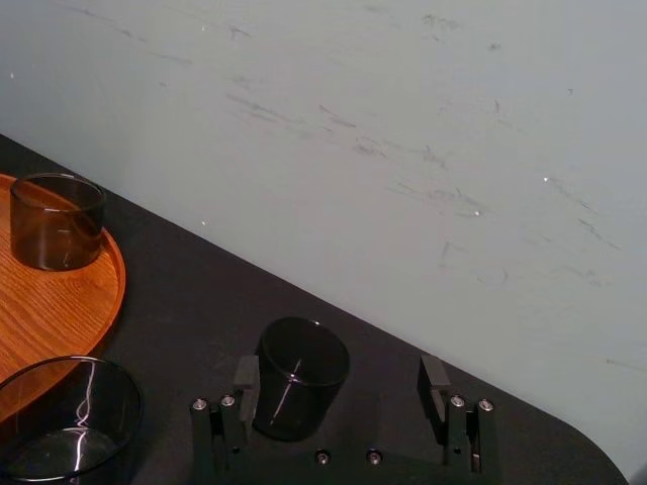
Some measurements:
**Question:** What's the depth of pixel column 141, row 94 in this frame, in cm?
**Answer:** 43.7cm

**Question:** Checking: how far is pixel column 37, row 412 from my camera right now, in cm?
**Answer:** 21.1cm

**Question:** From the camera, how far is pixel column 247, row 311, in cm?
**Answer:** 37.7cm

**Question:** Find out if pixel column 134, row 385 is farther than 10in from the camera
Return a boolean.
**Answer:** false

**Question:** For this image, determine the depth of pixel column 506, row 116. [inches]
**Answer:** 13.4in

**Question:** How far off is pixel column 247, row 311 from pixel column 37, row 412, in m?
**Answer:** 0.186m

